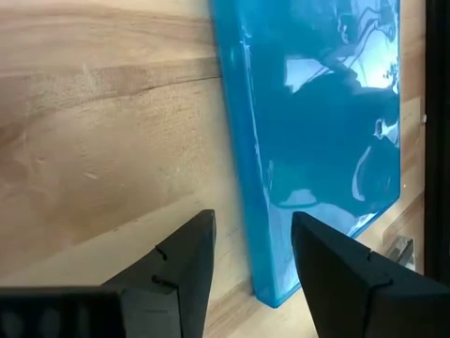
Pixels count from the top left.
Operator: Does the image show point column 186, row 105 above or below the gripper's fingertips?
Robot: Point column 186, row 105 appears above the gripper's fingertips in the image.
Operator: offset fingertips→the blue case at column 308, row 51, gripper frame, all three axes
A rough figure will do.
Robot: Shift 1 in right, 2 in up and 2 in forward.
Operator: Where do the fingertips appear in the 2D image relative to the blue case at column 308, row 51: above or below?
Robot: In the 2D image, the fingertips are below the blue case at column 308, row 51.
